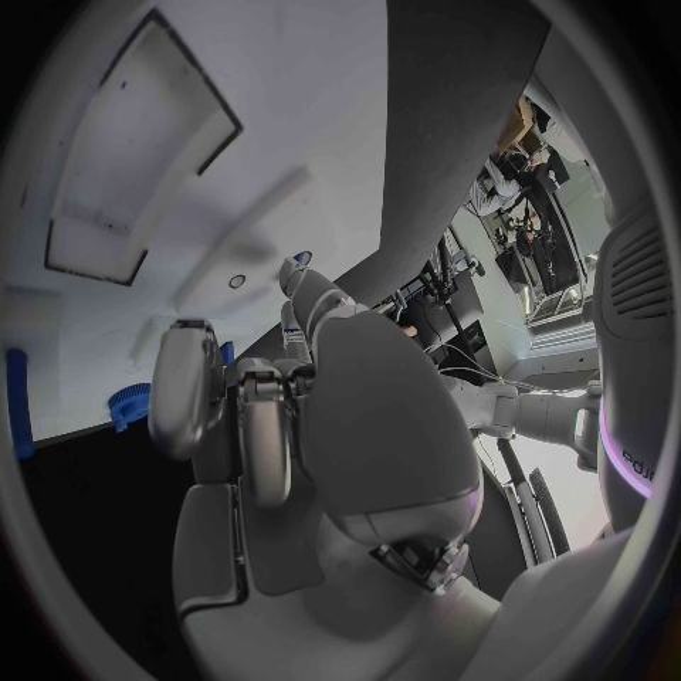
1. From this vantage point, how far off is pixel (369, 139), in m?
0.084 m
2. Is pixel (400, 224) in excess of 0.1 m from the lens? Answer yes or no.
yes
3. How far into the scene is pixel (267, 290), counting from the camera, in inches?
6.1 in
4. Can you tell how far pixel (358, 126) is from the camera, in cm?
7.4 cm
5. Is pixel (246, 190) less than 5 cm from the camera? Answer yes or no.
no
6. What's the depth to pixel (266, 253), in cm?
11.3 cm
